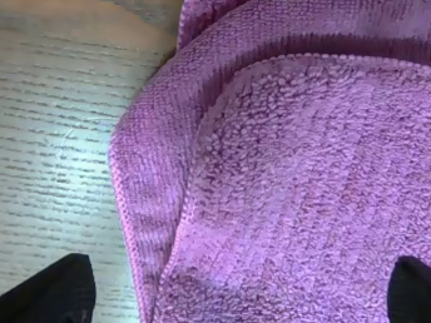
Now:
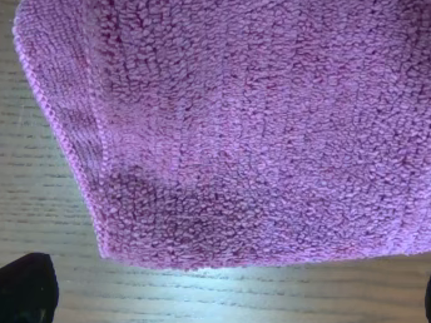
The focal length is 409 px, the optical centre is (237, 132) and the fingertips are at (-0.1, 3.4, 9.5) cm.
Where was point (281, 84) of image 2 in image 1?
[329, 210]
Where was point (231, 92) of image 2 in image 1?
[287, 213]
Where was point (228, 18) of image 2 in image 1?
[299, 160]
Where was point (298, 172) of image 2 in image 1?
[331, 281]
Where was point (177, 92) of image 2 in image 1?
[252, 219]
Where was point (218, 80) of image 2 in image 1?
[280, 205]
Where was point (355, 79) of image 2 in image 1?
[390, 211]
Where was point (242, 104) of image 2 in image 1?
[294, 223]
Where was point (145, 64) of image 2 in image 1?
[235, 200]
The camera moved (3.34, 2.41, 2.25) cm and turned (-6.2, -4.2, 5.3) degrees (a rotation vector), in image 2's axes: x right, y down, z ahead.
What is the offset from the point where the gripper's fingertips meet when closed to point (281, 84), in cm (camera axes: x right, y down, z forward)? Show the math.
In image 1: (329, 210)
Lens distortion: small
Corrected for the turn = (329, 210) rotated by (6.2, 4.2, -5.3) degrees = (364, 156)
Shift in x = 364 - 281 = 83 px
Pixels from centre = 364 - 237 = 127 px
Depth = (focal length * move right - pixels from centre * move ahead) / shift = (409 * 3.34 - 127 * 2.25) / 83 = (1366.06 - 285.75) / 83 = 1080.31 / 83 = 13.0 cm
Right of the camera = (x - centre x) * depth / focal length = (281 - 237) * 13.0 / 409 = 1.4 cm
Down from the camera = (y - centre y) * depth / focal length = (84 - 132) * 13.0 / 409 = -1.5 cm
Offset = (right, down, depth) - fingertips = (1.4, -1.5, 13.0) - (-0.1, 3.4, 9.5) = (1.5, -4.9, 3.5) cm
Between the fingers? no
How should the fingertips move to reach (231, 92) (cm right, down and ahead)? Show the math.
In image 1: (287, 213)
Lens distortion: small
Corrected for the turn = (287, 213) rotated by (6.2, 4.2, -5.3) degrees = (322, 162)
Shift in x = 322 - 231 = 91 px
Pixels from centre = 322 - 237 = 85 px
Depth = (focal length * move right - pixels from centre * move ahead) / shift = (409 * 3.34 - 85 * 2.25) / 91 = (1366.06 - 191.25) / 91 = 1174.81 / 91 = 12.9 cm
Right of the camera = (x - centre x) * depth / focal length = (231 - 237) * 12.9 / 409 = -0.2 cm
Down from the camera = (y - centre y) * depth / focal length = (92 - 132) * 12.9 / 409 = -1.3 cm
Offset = (right, down, depth) - fingertips = (-0.2, -1.3, 12.9) - (-0.1, 3.4, 9.5) = (-0.1, -4.7, 3.4) cm
Between the fingers? no
